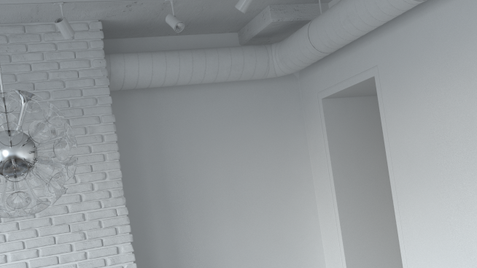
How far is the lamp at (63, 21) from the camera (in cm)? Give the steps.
Edges: (57, 3), (72, 39)
Real size ≈ 26.5 cm
Size in the image = √((72 − 57)² + (39 − 3)²) = 39 px
Focal length ≈ 650 px
Distance = focal length × real size ÷ size in the image = 650 × 26.5 ÷ 39 = 441.7 cm
